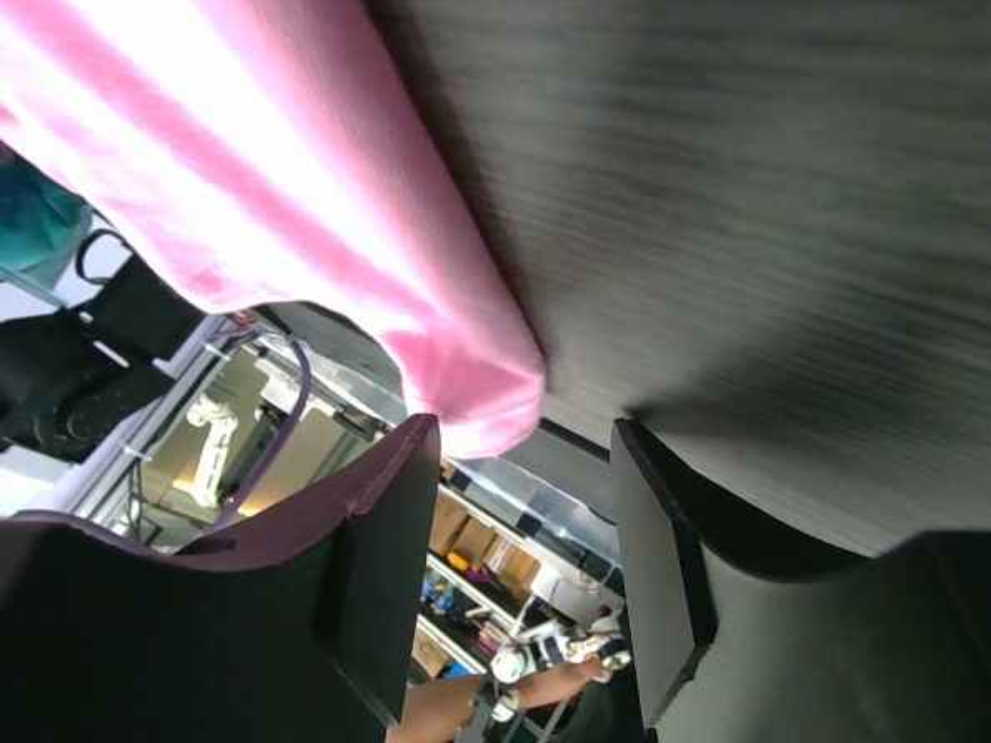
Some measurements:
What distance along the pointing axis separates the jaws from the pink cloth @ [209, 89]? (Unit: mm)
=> 8 millimetres.
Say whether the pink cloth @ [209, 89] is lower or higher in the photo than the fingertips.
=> Higher.
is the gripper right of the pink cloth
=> Yes.
